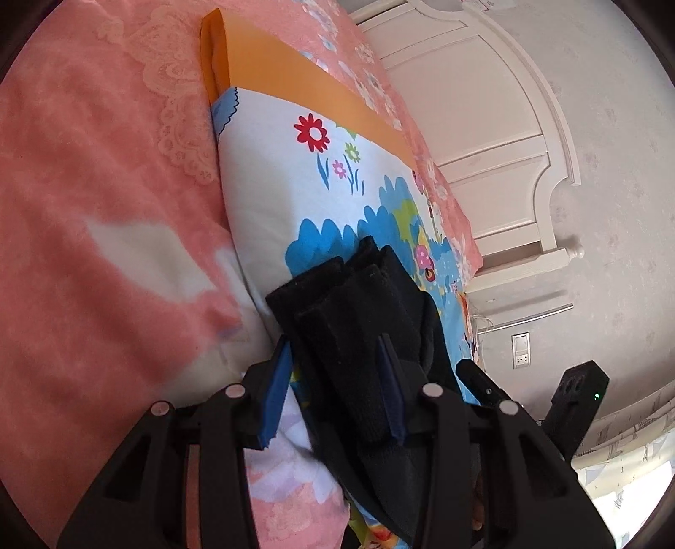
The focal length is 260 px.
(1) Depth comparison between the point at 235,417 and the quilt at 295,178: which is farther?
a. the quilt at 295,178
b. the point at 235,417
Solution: a
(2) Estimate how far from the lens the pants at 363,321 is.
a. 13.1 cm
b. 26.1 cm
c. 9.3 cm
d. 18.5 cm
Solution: a
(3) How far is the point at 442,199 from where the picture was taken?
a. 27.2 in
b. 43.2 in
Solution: a
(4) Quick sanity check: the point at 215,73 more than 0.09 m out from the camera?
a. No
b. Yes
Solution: b
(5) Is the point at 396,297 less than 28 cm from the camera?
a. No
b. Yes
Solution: b
